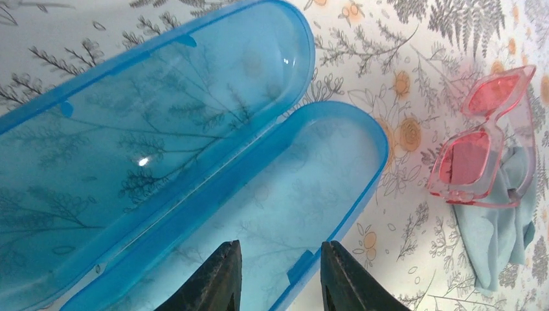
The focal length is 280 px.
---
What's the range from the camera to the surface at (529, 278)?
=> 34.3 cm
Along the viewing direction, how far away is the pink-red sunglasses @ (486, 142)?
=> 21.7 cm
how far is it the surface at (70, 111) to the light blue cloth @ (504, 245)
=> 38.4 cm
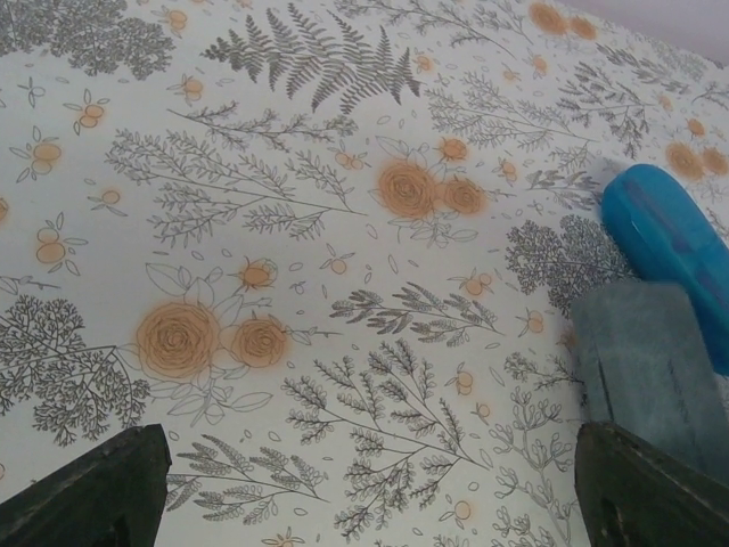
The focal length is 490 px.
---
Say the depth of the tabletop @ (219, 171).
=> 29.3 cm
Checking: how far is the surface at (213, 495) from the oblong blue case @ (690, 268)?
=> 32.6 cm
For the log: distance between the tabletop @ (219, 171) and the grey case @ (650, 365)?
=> 26.7 cm
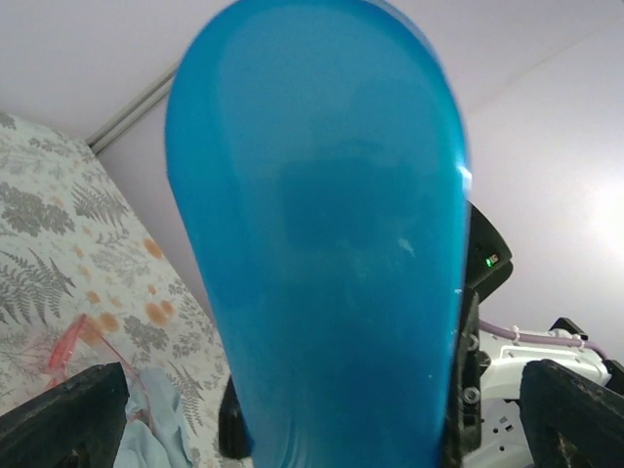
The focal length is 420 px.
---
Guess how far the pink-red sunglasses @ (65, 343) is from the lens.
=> 45.8 cm
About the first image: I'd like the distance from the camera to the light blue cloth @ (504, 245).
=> 29.0 cm
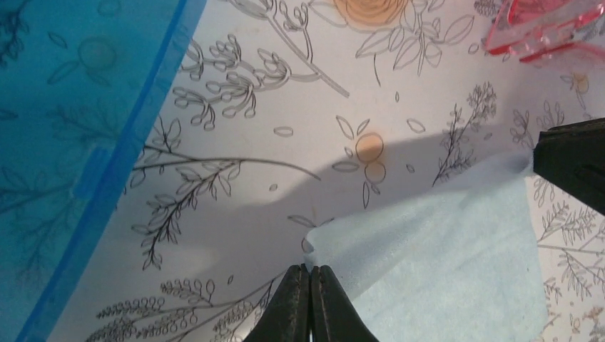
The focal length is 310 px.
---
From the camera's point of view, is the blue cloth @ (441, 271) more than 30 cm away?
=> nope
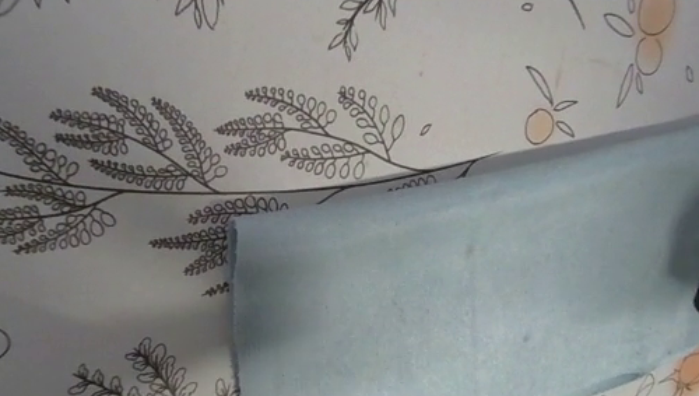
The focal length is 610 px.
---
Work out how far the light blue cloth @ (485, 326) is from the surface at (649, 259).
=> 5.7 cm
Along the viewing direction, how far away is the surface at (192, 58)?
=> 9.5 cm
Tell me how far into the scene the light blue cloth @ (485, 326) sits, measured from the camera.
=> 14.5 cm
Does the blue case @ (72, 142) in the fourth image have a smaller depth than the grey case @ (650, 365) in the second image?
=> yep
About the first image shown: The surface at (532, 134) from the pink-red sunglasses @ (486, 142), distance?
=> 20.0 cm
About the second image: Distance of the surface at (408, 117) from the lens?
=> 35.7 cm
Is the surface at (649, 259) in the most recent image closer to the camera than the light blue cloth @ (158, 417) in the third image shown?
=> yep
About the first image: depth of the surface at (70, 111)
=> 10.6 cm
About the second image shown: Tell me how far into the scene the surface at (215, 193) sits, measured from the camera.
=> 28.7 cm
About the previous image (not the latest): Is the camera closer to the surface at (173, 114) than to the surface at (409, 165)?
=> yep
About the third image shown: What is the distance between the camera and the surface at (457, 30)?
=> 77.9 cm
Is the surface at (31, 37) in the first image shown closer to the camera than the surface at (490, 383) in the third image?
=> yep
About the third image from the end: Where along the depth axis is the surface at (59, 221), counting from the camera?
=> 59.5 cm
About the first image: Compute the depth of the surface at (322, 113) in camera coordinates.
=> 17.1 cm
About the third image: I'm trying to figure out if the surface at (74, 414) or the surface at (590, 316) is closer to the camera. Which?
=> the surface at (74, 414)
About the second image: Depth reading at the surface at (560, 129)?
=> 40.3 cm
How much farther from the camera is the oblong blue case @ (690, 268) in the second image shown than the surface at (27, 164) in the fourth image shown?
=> 24.9 cm
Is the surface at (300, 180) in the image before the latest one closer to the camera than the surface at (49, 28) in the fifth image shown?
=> nope
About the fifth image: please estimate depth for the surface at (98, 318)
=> 9.5 cm
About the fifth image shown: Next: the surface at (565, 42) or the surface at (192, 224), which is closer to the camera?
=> the surface at (192, 224)
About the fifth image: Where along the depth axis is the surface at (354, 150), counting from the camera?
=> 11.6 cm
